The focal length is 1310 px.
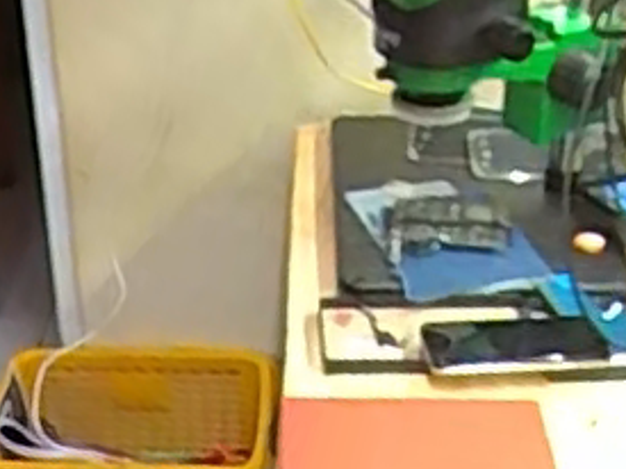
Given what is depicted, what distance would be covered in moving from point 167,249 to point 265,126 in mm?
221

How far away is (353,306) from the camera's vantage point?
1.062 m

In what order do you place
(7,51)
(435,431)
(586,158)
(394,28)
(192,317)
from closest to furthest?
(435,431) < (394,28) < (586,158) < (192,317) < (7,51)

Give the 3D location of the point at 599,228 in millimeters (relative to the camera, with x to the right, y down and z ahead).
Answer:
(235, -4, 1098)

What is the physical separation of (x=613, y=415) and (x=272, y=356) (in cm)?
65.5

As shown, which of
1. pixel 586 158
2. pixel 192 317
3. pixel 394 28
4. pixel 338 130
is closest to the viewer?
pixel 394 28

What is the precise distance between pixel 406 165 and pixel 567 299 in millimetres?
281

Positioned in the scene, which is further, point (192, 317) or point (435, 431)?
point (192, 317)

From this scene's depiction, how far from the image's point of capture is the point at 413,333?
3.392 ft

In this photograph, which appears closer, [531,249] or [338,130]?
[531,249]

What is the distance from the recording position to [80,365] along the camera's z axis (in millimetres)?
1645

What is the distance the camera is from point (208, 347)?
1.556 meters

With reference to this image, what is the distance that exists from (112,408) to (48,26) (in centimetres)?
51.1

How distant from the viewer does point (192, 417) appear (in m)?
1.630

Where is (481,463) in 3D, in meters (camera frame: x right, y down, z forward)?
(0.114, 0.155, 0.893)

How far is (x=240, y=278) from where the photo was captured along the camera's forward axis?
1.472 metres

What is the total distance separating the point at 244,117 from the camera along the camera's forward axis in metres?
1.339

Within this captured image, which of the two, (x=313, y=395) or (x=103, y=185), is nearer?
(x=313, y=395)

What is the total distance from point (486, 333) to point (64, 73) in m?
0.613

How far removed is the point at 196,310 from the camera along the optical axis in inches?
60.12

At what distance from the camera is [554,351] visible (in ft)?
3.202

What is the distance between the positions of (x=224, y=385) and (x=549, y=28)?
69.4 cm

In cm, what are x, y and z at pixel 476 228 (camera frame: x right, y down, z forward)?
(13.8, -0.4, 112.3)
